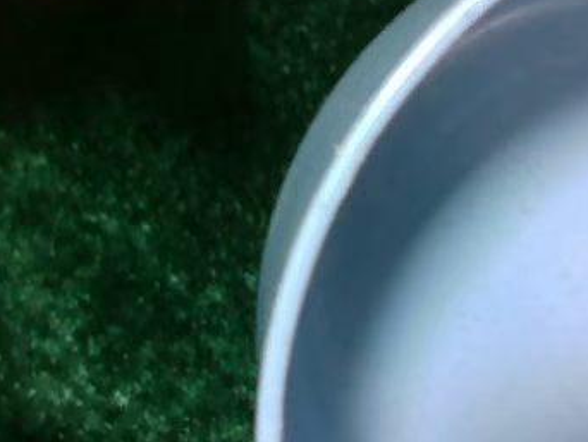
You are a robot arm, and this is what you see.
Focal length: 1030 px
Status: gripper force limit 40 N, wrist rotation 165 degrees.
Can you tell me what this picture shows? A close-up of part of a pale, round, bowl-like container beside a dark green, speckled surface.
Give me the depth of pixel (394,145). 0.145 m
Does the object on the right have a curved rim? Yes, its rim curves along the edge.
Could you check if the bowl at (545,303) is closer to the camera than 0.08 m? Yes or no? no
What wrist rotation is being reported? 165 degrees
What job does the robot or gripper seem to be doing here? Possibly reaching over or into a round container
